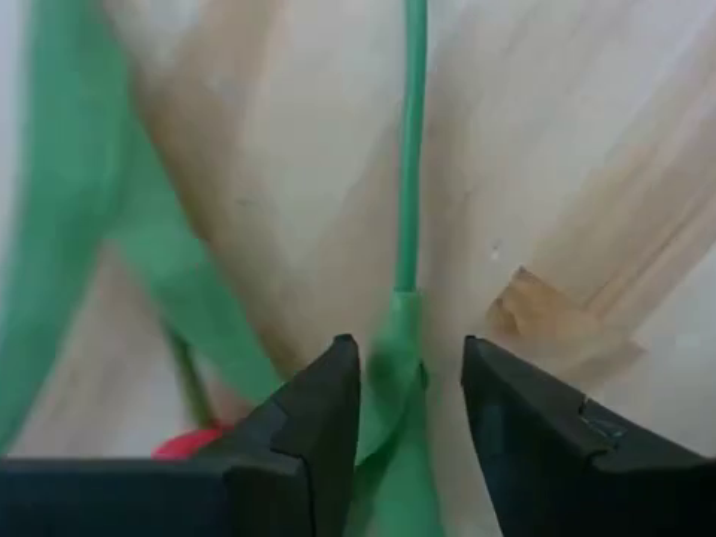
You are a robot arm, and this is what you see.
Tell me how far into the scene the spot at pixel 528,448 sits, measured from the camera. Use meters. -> 0.07 m
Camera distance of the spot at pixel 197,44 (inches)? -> 4 in
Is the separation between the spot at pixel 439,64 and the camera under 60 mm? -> nope
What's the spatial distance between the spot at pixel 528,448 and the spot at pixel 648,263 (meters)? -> 0.07 m
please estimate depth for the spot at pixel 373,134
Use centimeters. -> 11 cm
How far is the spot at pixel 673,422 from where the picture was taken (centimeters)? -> 13 cm
